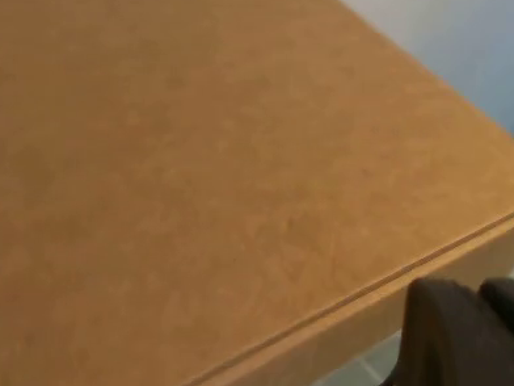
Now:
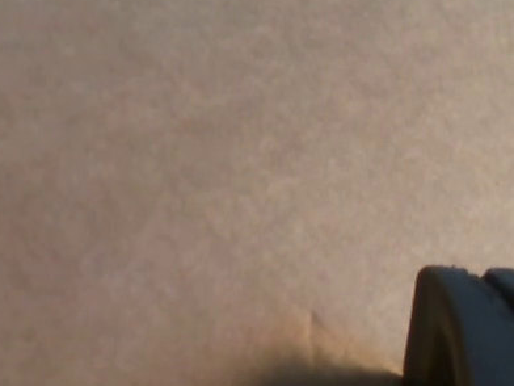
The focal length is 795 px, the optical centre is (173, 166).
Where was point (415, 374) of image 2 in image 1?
on the gripper
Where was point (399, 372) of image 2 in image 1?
on the gripper
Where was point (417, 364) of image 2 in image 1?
on the gripper
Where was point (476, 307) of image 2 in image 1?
on the gripper
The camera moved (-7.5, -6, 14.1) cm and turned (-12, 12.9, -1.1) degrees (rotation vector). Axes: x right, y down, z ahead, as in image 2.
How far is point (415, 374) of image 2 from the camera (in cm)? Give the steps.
Match in image 1: it moves with the camera, so can't triangulate
Depth by eye ≈ 11.6 cm
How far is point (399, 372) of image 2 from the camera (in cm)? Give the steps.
Match in image 1: it moves with the camera, so can't triangulate
Depth by eye ≈ 13.2 cm
